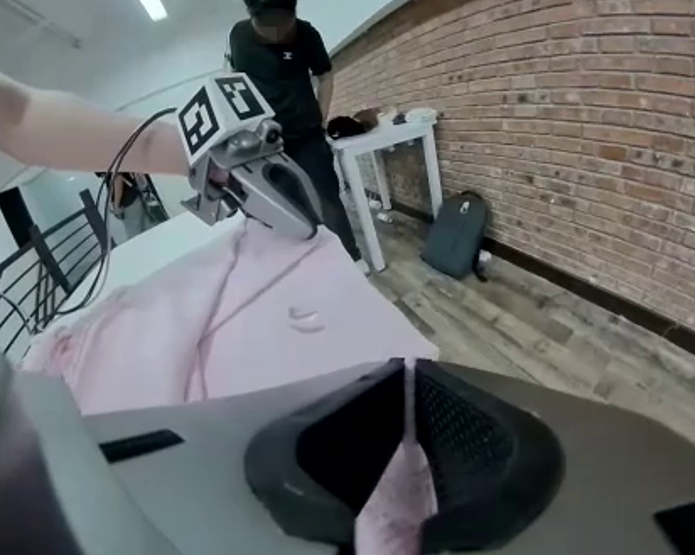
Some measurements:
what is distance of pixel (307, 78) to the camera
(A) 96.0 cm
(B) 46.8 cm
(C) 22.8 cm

A

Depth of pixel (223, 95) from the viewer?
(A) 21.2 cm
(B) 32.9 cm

A

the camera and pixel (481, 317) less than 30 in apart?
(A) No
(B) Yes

A

